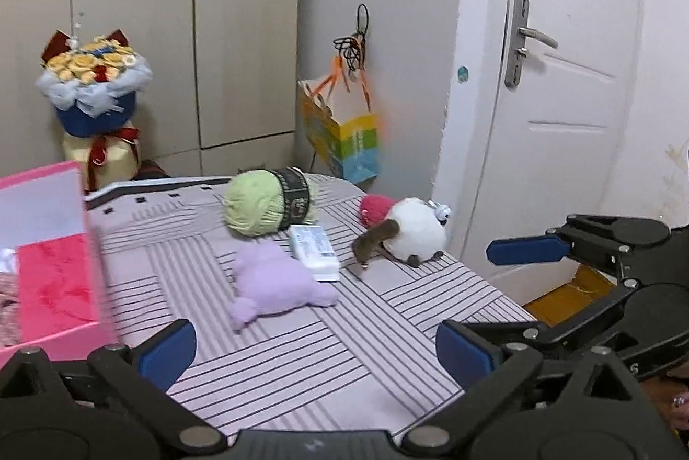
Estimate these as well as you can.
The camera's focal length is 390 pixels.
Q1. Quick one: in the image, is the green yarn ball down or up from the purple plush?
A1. Up

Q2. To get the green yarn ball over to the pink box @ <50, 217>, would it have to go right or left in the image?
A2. Left

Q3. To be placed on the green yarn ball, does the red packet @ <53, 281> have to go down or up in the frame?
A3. Up

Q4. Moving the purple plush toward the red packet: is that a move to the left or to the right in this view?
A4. Left

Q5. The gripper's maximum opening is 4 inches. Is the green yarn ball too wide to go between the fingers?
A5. No

